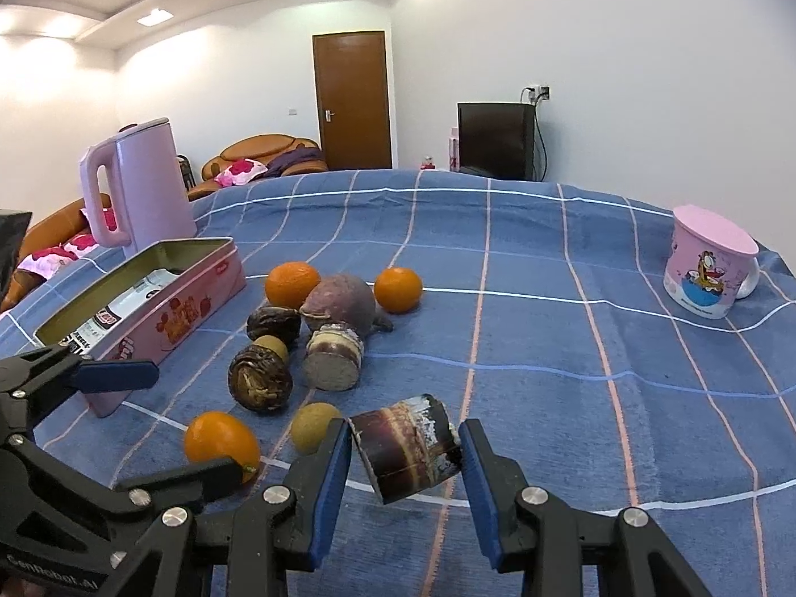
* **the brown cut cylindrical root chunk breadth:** 1.2in
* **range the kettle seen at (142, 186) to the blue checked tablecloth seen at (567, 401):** 22.5in
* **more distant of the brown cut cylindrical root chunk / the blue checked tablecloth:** the blue checked tablecloth
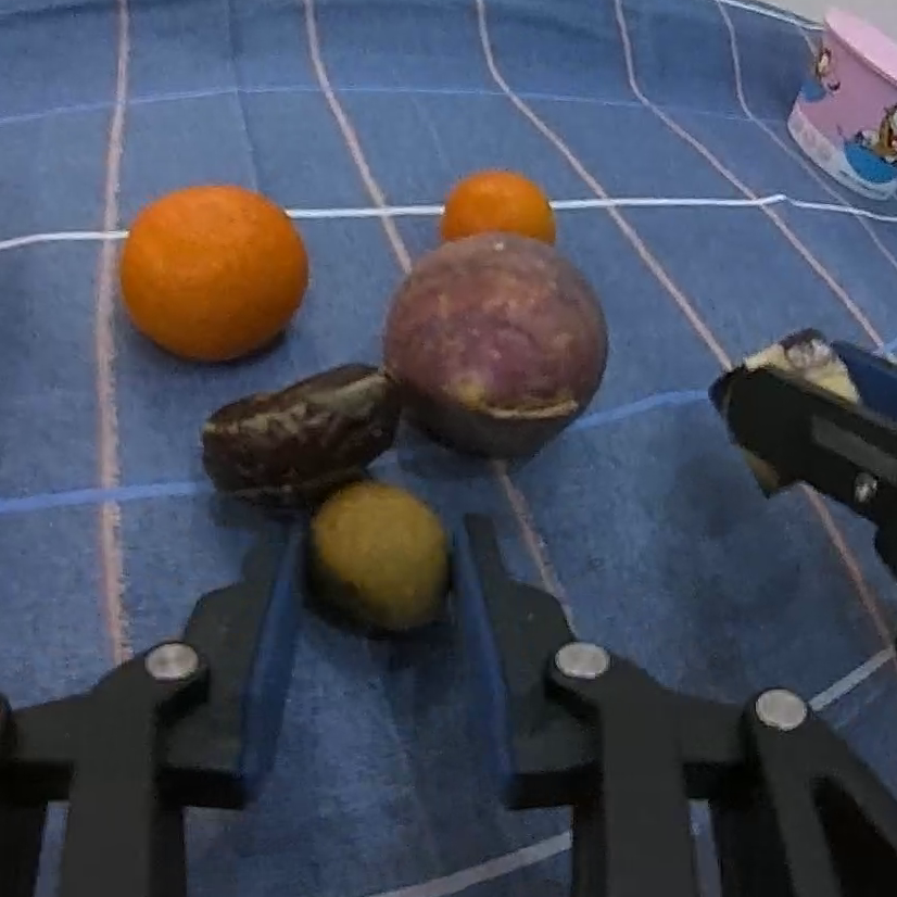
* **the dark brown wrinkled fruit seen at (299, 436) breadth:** 0.9in
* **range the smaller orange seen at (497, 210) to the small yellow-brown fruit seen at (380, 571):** 4.4in
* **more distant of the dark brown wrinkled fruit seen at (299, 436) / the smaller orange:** the smaller orange
